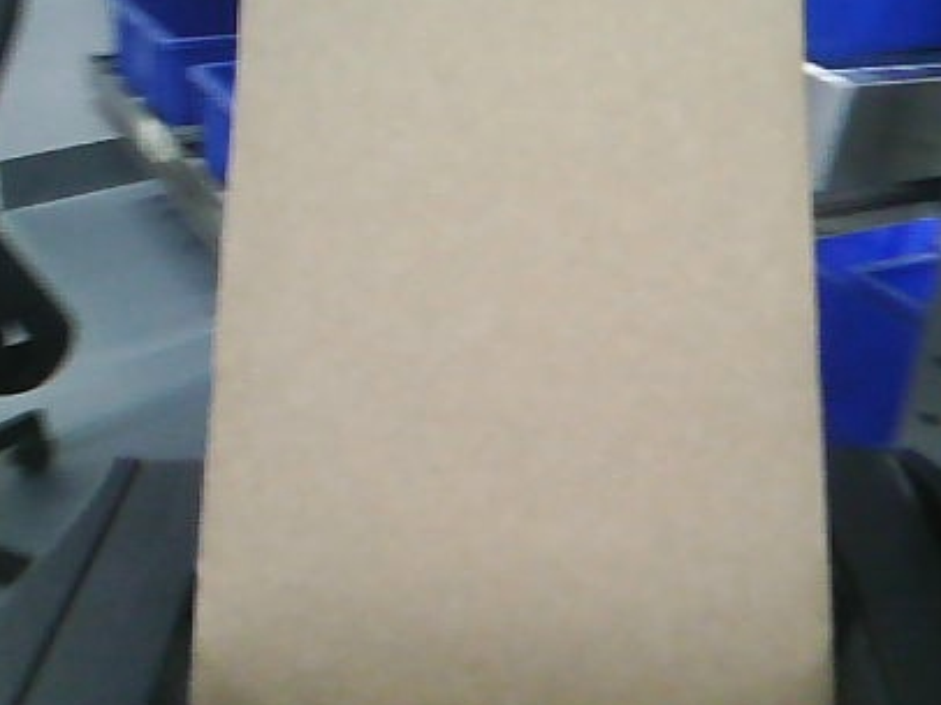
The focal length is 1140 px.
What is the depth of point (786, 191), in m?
0.089
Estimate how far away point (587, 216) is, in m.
0.087
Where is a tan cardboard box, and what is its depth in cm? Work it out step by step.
Position in the image: (511, 163)
Endpoints: (223, 255), (812, 255)
Size in the image = 812 - 223 = 589 px
Real size ≈ 4.4 cm
Depth = focal length × real size / size in the image = 1140 × 4.4 / 589 = 8.5 cm
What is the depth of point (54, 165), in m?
2.466
